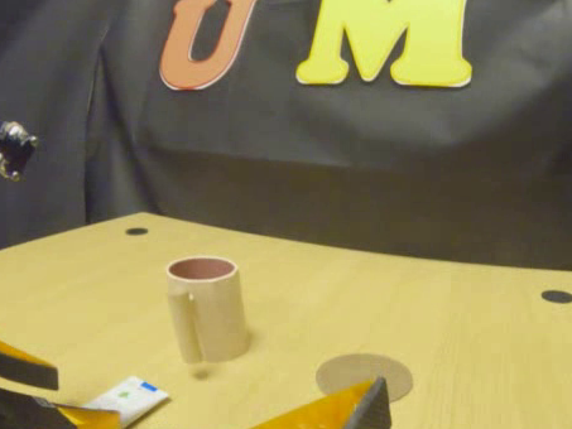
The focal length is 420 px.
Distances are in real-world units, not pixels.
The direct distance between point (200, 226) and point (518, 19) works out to 33.6 inches.
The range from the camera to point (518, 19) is 21.6 inches.
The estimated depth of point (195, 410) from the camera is 12.4 inches.
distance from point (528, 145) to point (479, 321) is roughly 13.9 inches
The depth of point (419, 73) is 26.3 inches.
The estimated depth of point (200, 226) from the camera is 39.2 inches.
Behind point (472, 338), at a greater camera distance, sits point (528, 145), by 6.5 inches.
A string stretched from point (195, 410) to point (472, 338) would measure 12.3 inches.
